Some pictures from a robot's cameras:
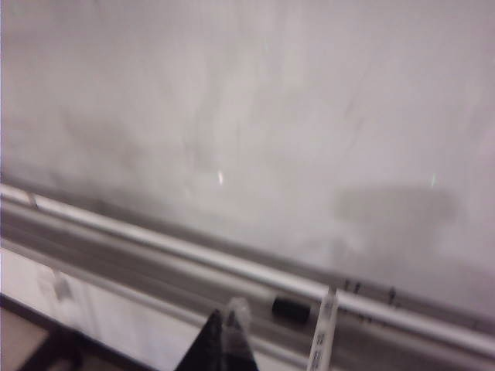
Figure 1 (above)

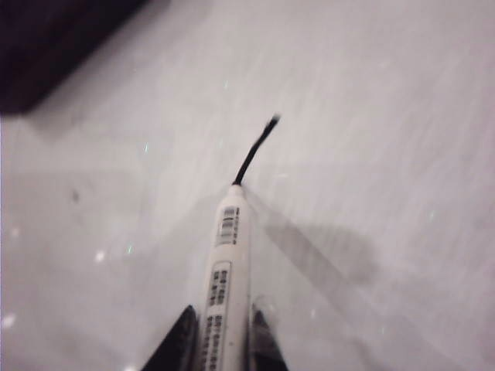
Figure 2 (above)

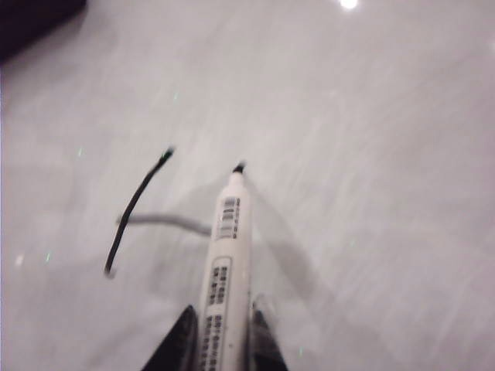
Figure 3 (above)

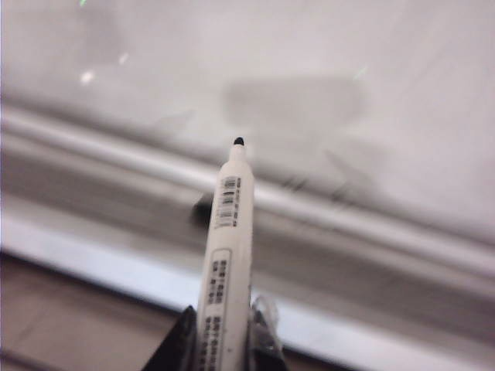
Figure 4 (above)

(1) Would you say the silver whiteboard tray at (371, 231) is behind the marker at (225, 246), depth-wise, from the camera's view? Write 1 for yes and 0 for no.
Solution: 1
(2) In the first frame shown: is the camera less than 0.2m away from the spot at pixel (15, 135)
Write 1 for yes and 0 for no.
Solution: 0
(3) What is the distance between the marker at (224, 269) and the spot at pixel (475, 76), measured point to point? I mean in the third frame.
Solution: 0.129m
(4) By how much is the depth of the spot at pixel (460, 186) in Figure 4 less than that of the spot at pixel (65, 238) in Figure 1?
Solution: 0.202m
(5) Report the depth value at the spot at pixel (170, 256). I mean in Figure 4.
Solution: 0.236m
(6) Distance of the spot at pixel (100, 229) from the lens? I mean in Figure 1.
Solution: 0.428m
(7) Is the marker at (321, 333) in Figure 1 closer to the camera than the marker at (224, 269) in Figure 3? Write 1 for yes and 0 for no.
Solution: 0
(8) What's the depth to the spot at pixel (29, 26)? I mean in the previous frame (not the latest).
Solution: 0.156m
